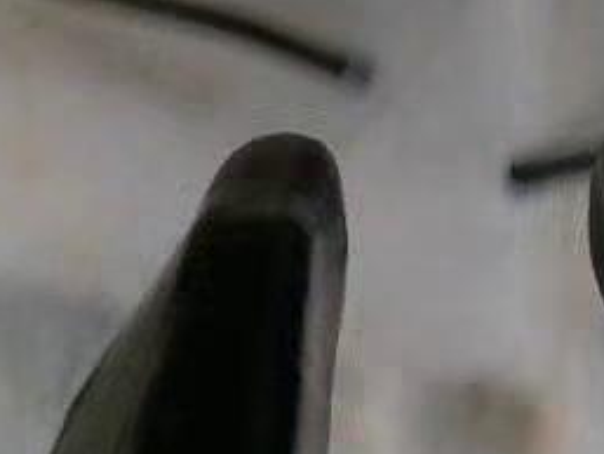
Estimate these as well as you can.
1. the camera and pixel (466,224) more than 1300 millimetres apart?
no
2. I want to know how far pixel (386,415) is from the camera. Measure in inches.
26.4 inches
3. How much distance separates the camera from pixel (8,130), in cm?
71.0 centimetres
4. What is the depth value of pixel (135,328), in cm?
7.2 centimetres
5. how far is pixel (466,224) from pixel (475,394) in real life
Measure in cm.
12.0 centimetres
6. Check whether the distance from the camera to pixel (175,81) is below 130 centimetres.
yes
